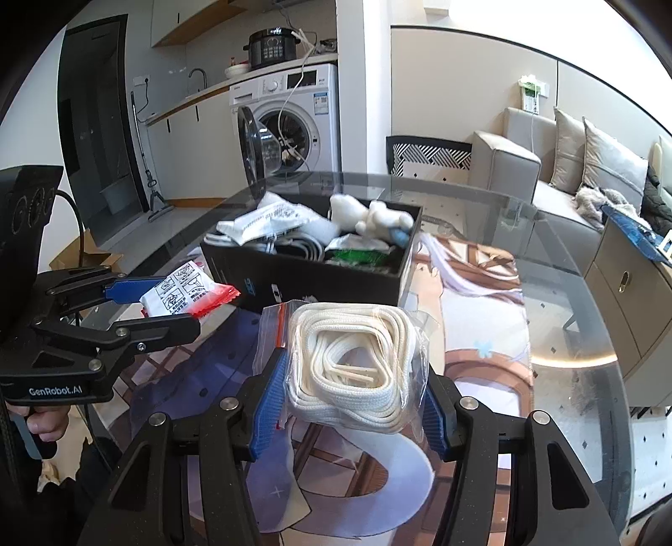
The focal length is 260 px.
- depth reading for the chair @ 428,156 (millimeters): 1396
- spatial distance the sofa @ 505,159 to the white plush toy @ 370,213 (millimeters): 764
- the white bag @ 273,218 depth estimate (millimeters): 210
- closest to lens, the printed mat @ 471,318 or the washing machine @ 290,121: printed mat
